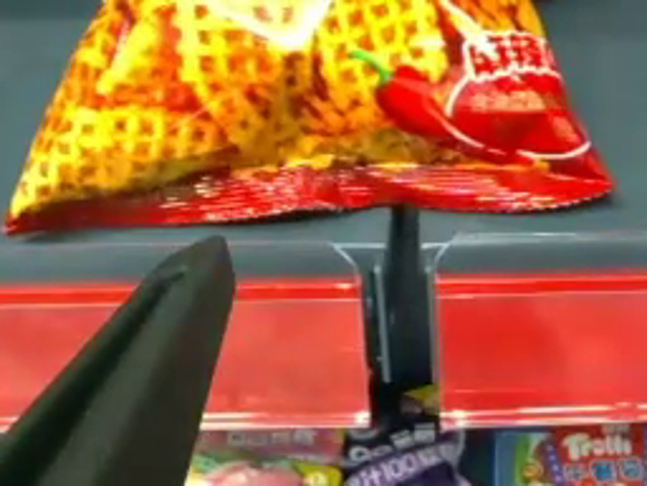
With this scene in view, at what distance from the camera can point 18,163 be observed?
26.4cm

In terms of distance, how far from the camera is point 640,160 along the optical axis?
225mm

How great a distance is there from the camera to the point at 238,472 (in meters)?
0.588

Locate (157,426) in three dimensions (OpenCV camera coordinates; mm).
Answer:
(-18, 21, 101)

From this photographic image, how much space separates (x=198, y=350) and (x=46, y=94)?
0.651 feet

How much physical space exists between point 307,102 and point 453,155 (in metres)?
0.038

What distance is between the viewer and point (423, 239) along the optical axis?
212 millimetres

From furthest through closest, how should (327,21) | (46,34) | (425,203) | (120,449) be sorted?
(46,34) → (425,203) → (327,21) → (120,449)

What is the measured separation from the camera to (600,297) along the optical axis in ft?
0.635

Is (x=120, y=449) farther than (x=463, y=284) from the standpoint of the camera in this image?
No

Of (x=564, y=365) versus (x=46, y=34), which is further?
(x=46, y=34)

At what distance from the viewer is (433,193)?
21.5cm

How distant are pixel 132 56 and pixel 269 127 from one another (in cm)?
3.3

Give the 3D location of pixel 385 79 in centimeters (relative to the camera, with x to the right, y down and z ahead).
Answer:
(1.5, -3.7, 19.9)

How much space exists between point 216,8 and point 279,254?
0.193ft

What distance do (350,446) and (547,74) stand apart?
44.1 centimetres

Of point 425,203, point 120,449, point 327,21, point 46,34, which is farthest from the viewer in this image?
point 46,34

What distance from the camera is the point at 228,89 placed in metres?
0.201

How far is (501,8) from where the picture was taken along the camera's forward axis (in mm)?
206

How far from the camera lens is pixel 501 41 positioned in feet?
0.663

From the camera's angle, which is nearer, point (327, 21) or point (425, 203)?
point (327, 21)

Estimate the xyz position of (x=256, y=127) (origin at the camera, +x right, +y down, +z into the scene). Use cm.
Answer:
(-1.4, -2.7, 20.7)
